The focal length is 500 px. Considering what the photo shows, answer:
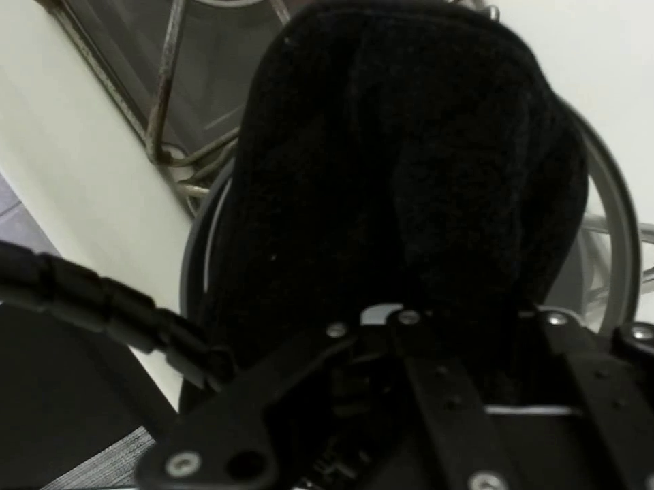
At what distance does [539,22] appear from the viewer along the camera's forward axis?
1.022 ft

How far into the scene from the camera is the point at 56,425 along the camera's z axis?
1.543 feet

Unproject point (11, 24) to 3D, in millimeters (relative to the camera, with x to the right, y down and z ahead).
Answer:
(-172, -121, 289)

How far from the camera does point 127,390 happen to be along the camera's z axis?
465 millimetres

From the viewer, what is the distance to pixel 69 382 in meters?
0.46

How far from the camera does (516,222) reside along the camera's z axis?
14.2cm

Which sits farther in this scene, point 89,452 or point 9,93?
point 89,452

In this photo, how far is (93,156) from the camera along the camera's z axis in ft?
0.99

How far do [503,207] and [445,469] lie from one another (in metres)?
0.09

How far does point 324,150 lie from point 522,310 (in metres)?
0.07

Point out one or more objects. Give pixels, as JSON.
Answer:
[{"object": "clear pot lid", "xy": [618, 205]}]

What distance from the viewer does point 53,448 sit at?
0.48m

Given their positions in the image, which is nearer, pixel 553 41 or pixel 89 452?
pixel 553 41

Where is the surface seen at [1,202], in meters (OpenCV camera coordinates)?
(-0.705, -0.093, 1.143)

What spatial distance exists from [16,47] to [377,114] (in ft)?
0.81

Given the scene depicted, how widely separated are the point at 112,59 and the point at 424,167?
0.24 meters

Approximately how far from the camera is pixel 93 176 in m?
0.30

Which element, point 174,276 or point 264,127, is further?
point 174,276
